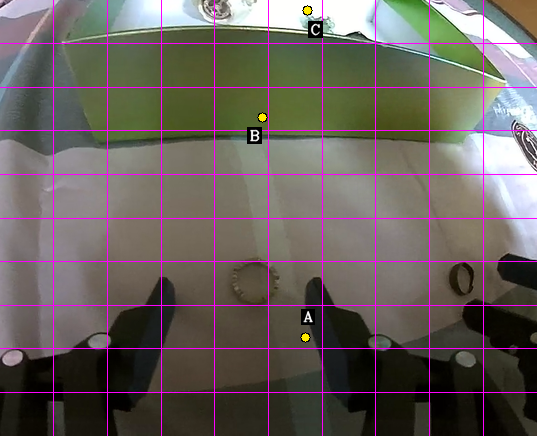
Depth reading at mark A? It's 129 millimetres away.
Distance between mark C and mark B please approx 209 millimetres
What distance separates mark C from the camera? 279 millimetres or so.
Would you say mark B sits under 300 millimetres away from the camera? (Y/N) Y
